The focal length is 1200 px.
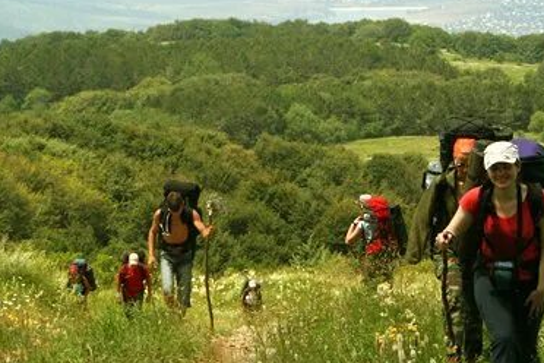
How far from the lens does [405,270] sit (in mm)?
15283

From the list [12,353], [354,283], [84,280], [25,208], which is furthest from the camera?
[25,208]

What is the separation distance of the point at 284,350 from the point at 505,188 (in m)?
1.99

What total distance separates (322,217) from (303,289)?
57.2 m

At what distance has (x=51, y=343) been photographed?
9243 mm

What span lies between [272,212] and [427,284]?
189 ft

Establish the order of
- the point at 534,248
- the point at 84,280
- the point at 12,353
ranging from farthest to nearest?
the point at 84,280 > the point at 12,353 > the point at 534,248

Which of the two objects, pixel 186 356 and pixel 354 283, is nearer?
pixel 186 356

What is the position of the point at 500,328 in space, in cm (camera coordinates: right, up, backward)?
(124, -80, -665)

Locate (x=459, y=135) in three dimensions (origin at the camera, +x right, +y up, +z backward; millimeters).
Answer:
(1297, 319, -8381)

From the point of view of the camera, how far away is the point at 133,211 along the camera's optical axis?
2633 inches

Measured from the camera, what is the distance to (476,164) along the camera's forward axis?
7.40 m

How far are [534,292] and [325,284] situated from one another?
17.7 feet

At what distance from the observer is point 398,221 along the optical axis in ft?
40.4

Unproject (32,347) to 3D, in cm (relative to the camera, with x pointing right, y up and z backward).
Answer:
(-182, -126, -910)

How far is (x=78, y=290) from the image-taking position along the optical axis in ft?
46.7

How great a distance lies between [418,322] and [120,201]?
63.8 m

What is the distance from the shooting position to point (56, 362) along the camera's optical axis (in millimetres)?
8276

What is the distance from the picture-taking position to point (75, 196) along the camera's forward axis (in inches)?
2554

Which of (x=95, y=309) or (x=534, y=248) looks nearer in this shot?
(x=534, y=248)

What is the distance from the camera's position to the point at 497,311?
672cm

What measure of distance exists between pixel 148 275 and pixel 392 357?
522 cm
